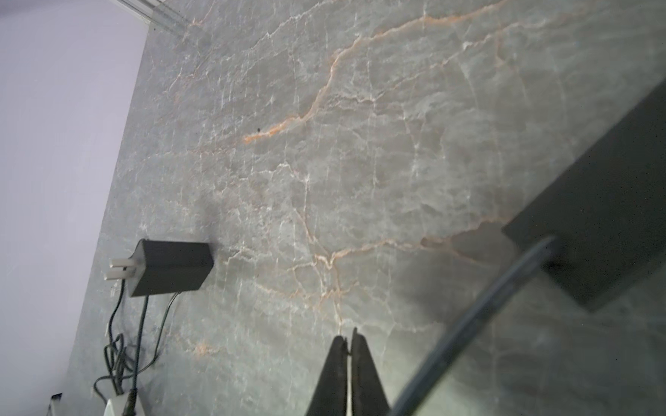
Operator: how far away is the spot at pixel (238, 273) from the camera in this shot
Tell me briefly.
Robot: Estimated at 20.0 cm.
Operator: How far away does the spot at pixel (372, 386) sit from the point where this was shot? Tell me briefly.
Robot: 6.8 cm or so.
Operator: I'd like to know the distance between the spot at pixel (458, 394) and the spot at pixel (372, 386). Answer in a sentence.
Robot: They're about 5.5 cm apart.
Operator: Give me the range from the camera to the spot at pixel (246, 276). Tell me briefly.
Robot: Maybe 19.3 cm.
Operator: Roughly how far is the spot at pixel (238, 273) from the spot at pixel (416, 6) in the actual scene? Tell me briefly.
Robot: Looks like 20.0 cm.
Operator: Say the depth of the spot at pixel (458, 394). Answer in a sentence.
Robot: I'd estimate 9.7 cm.
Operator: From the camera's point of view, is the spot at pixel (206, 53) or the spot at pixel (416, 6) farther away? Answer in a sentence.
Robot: The spot at pixel (206, 53) lies farther out.
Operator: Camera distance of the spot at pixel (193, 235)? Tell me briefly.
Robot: Around 25.4 cm.
